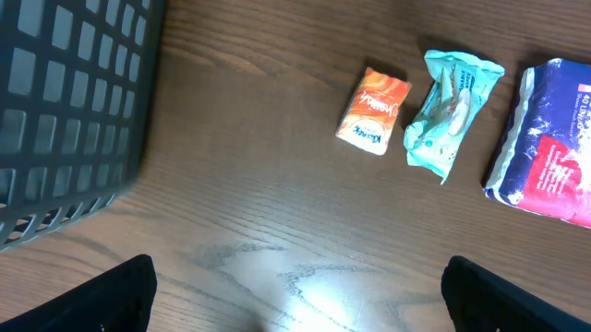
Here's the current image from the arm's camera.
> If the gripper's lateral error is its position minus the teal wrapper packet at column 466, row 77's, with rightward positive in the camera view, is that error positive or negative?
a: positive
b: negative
b
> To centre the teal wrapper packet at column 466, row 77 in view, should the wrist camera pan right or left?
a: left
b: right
b
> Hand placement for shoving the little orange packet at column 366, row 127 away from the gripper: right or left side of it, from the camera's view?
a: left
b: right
a
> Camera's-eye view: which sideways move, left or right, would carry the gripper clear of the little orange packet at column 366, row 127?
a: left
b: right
a
